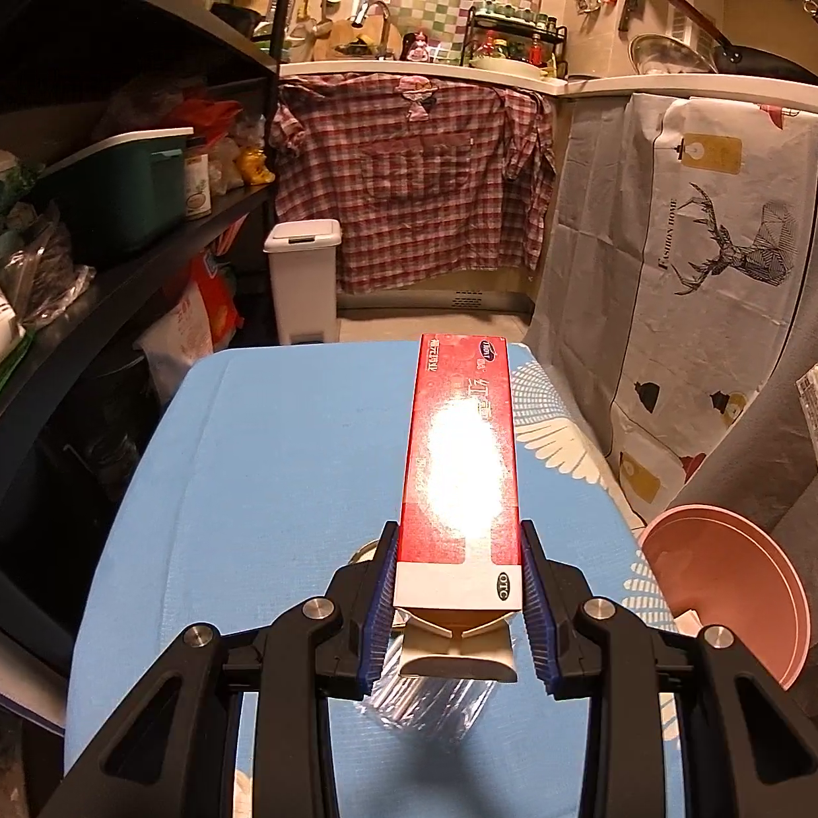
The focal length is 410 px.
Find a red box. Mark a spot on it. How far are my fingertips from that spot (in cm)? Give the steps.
Where the fingertips would meet: pixel (460, 535), depth ≈ 13.1 cm
Red box: pixel (458, 541), depth ≈ 10.8 cm
Forward = object depth - fingertip depth = 10.8 - 13.1 = -2.3 cm
Right of the fingertips ≈ 0.0 cm
Down from the fingertips ≈ -0.4 cm
Distance = sqrt(forward^2 + right^2 + down^2) = sqrt((-2.3)^2 + 0.0^2 + (-0.4)^2) = 2.3 cm
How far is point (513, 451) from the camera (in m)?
0.126
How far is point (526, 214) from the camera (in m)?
1.108
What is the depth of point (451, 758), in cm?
18.6
